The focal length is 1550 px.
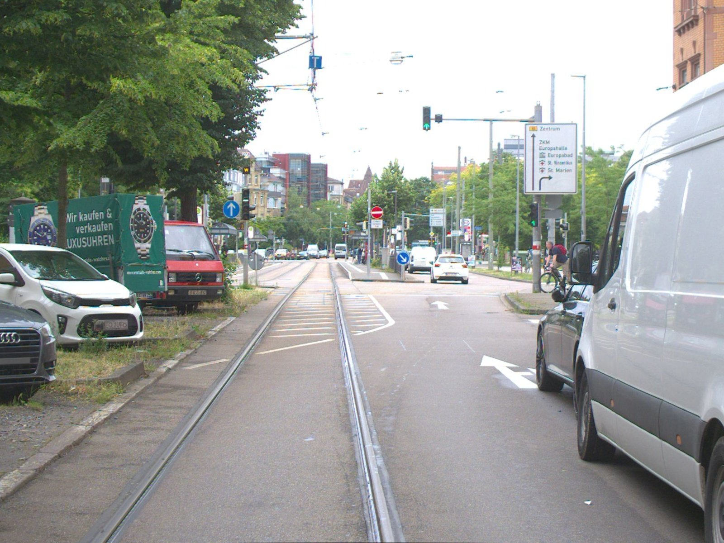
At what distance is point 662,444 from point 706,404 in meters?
1.05

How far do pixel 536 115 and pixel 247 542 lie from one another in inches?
1794

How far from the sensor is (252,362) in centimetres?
2045

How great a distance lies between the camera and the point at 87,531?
331 inches

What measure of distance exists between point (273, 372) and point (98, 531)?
10215 millimetres

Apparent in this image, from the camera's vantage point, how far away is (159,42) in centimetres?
1870

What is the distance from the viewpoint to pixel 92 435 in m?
12.1

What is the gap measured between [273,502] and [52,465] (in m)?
2.02

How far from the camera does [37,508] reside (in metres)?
8.89

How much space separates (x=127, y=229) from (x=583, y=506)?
64.7ft

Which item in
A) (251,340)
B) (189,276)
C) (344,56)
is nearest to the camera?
(251,340)

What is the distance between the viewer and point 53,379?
13.8 metres

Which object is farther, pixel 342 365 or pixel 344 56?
pixel 344 56

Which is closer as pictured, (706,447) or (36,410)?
(706,447)

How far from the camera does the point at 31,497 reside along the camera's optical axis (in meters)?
9.36

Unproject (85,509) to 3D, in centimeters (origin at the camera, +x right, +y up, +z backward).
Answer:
(-159, -136, -889)

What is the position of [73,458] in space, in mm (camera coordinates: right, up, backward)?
(-2062, -1323, -11060)

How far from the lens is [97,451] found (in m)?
11.5

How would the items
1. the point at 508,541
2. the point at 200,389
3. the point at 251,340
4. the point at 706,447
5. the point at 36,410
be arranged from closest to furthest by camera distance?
the point at 706,447, the point at 508,541, the point at 36,410, the point at 200,389, the point at 251,340

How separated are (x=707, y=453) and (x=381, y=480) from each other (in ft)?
11.3

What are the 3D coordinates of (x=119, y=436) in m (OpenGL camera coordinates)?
(-1.93, -1.31, -12.35)

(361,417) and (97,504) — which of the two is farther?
(361,417)

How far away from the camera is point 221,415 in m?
14.1
